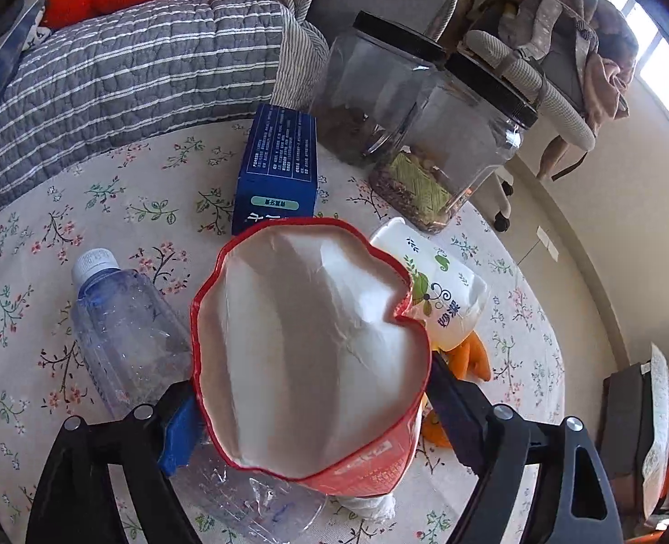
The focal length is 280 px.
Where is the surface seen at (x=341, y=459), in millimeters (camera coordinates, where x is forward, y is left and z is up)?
(59, -2, -47)

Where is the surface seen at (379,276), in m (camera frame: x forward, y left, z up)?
(0.085, -0.014, -0.001)

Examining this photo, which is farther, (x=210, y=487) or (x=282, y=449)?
(x=210, y=487)

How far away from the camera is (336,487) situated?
0.217 ft

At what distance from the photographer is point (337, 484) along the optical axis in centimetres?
6.5

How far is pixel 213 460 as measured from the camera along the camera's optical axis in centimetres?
11.6

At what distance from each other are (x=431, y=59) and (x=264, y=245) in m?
0.228

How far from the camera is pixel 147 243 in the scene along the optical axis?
0.161 metres

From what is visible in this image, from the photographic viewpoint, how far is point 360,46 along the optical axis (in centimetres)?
18.6

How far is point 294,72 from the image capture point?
23.4 cm

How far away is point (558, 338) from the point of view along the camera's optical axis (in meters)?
0.715

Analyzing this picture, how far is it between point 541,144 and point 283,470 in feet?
5.579

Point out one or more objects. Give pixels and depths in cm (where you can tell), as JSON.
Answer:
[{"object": "clear plastic bottle", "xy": [130, 330]}, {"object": "red paper noodle cup", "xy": [307, 353], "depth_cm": 7.4}]

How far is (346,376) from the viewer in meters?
0.067

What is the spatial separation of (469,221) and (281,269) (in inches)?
11.31

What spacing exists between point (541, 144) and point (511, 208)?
571 millimetres

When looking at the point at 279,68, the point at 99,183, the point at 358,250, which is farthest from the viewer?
the point at 279,68

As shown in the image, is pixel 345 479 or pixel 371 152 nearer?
pixel 345 479
